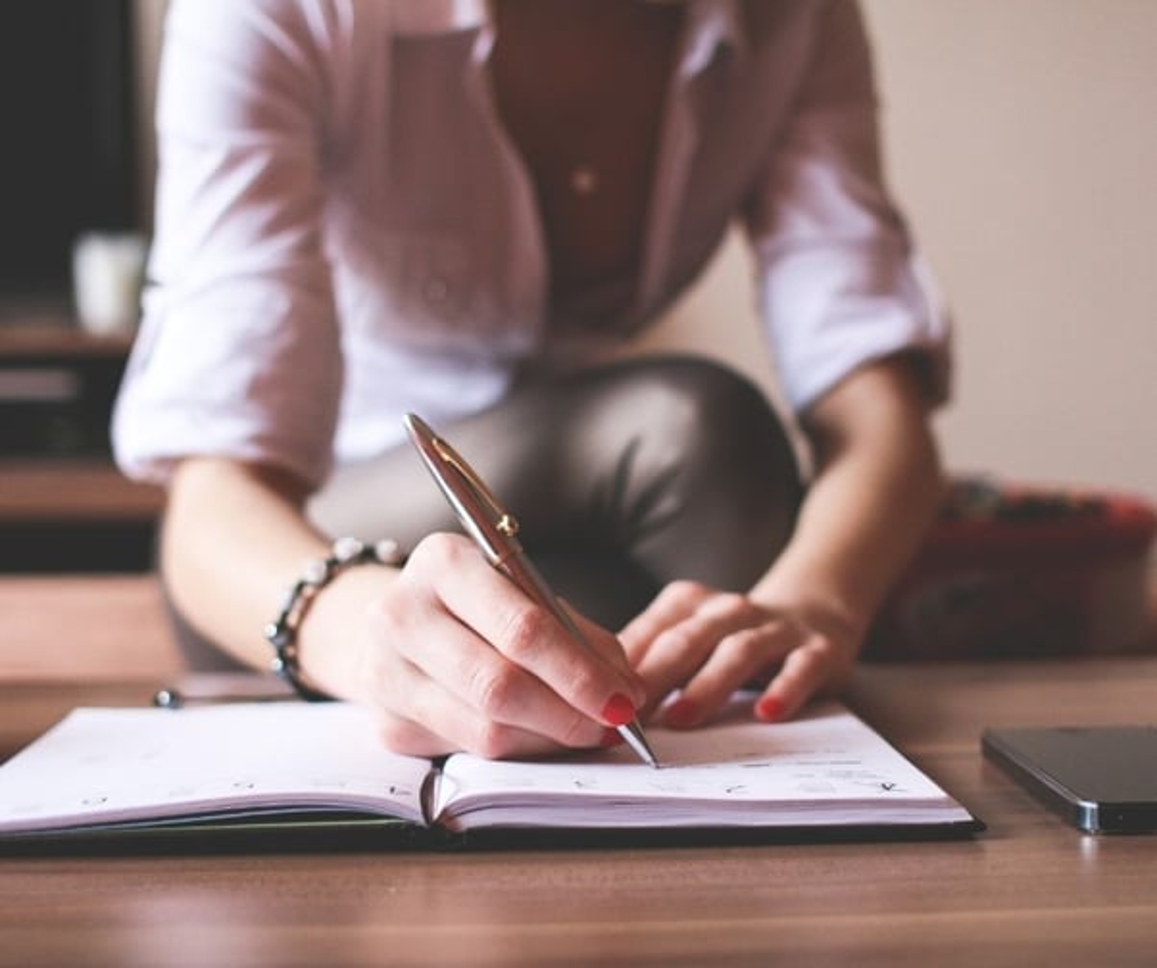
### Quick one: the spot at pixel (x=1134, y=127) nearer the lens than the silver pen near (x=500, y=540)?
no

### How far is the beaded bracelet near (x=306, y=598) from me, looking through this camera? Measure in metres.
0.757

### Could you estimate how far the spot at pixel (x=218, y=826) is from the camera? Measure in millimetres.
593

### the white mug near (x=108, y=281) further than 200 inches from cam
no

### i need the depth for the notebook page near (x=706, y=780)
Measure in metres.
0.619

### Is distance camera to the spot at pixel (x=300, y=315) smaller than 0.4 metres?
no

